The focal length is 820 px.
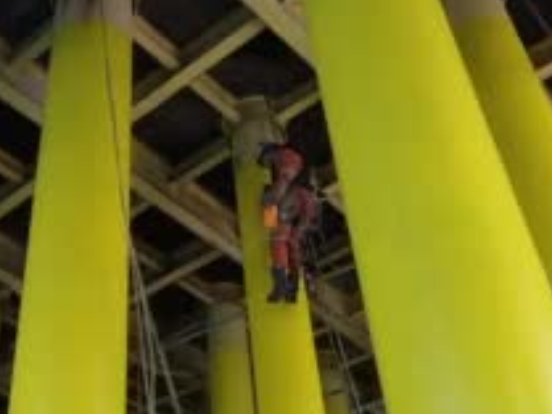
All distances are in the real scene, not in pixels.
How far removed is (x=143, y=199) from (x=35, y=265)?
12.1 ft

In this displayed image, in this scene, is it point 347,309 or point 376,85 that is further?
point 347,309

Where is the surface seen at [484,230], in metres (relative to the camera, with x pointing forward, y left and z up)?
(2.79, -0.64, -0.08)

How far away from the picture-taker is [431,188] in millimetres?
2887

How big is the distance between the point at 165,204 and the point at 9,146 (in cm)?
161

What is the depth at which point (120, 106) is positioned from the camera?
195 inches

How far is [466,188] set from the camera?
9.46ft

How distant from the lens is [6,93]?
6.44 m

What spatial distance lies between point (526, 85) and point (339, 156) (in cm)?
308

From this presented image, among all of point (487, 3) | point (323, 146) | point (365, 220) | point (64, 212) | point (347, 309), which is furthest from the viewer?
point (347, 309)

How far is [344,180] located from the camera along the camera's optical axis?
3150 millimetres

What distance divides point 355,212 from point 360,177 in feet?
0.44

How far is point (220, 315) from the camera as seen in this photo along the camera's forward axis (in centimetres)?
943

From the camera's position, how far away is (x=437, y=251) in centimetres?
277

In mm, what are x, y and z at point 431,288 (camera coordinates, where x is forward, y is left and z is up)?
(2723, -474, -259)

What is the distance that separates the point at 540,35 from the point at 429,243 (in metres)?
5.35

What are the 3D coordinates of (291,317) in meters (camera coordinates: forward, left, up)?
(6.81, -0.10, -0.91)

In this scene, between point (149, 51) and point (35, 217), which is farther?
point (149, 51)

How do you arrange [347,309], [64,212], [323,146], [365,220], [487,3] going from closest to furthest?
[365,220]
[64,212]
[487,3]
[323,146]
[347,309]

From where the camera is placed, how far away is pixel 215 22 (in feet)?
22.3

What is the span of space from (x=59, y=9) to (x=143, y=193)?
2.56 meters

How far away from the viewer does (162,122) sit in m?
7.67

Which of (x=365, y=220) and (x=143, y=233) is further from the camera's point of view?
(x=143, y=233)
